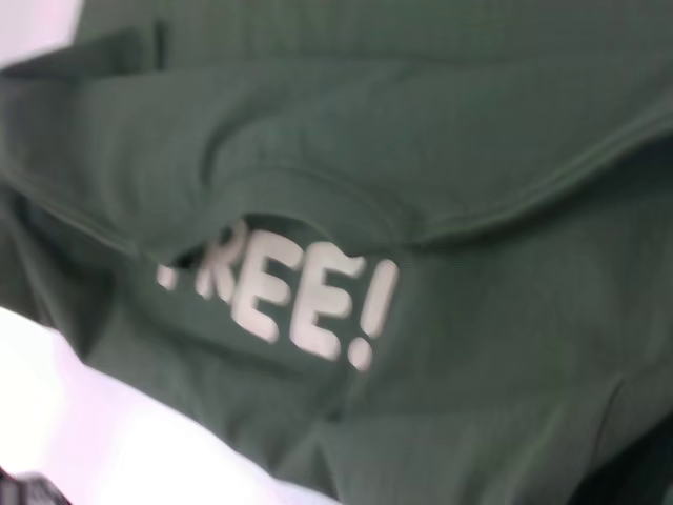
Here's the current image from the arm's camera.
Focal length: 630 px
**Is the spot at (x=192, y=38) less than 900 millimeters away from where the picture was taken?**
Yes

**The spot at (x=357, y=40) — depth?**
About 340 millimeters

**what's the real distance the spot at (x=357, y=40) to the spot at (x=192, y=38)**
About 136 millimeters

